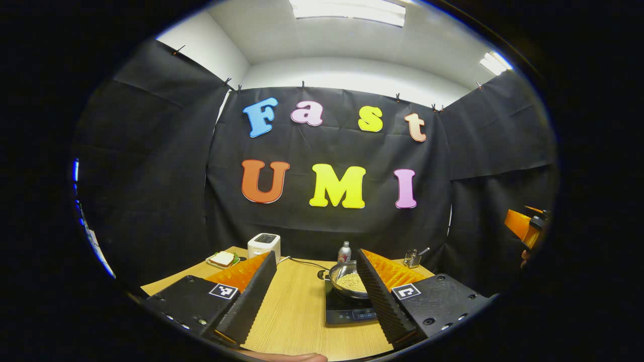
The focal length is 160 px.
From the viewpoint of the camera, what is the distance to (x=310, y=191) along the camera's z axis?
2.998 ft

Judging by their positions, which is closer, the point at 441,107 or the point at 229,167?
the point at 229,167

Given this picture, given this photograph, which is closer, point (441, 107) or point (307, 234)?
point (307, 234)

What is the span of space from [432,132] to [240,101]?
4.930 ft

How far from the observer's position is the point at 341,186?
93.2 cm

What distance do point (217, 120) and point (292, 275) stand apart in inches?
47.50

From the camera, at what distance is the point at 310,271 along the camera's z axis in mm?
631

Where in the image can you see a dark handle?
(320,275)

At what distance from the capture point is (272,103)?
0.967 meters

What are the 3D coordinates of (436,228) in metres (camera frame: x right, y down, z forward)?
(0.814, 0.354, 0.885)

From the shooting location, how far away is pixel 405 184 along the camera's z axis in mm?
944

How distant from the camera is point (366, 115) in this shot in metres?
1.002

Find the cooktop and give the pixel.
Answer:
(347, 311)

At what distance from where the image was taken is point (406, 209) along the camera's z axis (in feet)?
3.067

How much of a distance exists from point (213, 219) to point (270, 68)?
61.91 inches

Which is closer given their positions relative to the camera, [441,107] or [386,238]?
[386,238]

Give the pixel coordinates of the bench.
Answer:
(297, 311)

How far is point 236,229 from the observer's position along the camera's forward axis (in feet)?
2.754

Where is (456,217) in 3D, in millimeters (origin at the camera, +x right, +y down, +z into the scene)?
(953, 272, 810)

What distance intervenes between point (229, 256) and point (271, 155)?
675mm
